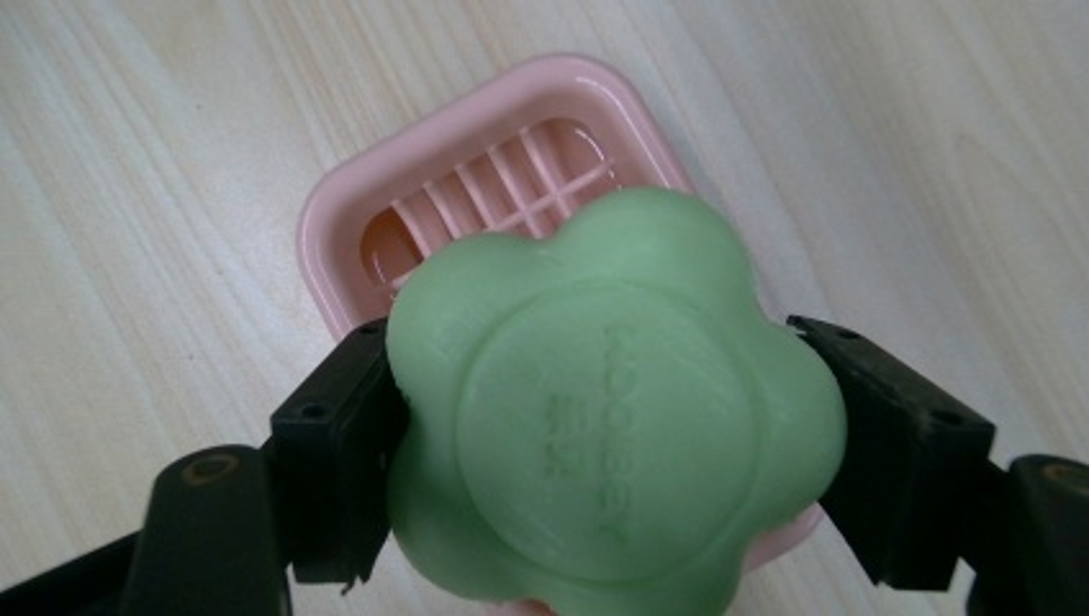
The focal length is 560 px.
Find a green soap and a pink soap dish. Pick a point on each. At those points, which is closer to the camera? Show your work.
Green soap: at (625, 437), depth ≈ 6.6 cm
Pink soap dish: at (550, 139), depth ≈ 13.1 cm
Comparison: 6.6 < 13.1
Answer: green soap
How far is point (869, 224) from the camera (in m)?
0.150
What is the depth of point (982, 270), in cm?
14.8
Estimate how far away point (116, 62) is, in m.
0.160
